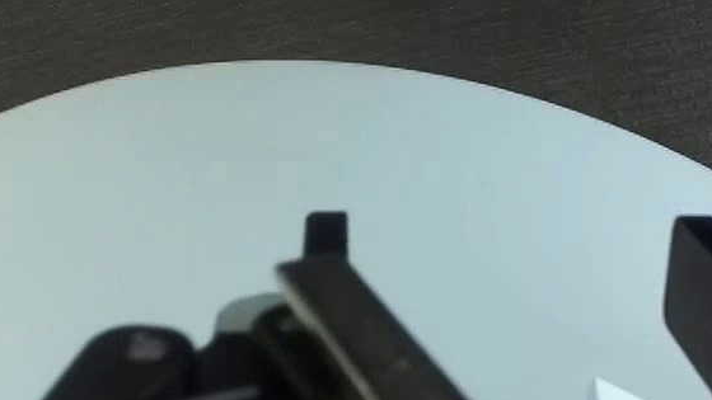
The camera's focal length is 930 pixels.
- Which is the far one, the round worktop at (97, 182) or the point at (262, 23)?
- the point at (262, 23)
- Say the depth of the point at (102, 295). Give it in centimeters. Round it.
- 55 centimeters
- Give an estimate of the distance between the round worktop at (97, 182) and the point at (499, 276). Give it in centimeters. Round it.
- 24 centimeters
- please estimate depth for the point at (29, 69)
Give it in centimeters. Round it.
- 135 centimeters
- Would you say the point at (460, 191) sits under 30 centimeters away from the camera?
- no
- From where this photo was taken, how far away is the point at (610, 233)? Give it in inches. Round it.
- 19 inches
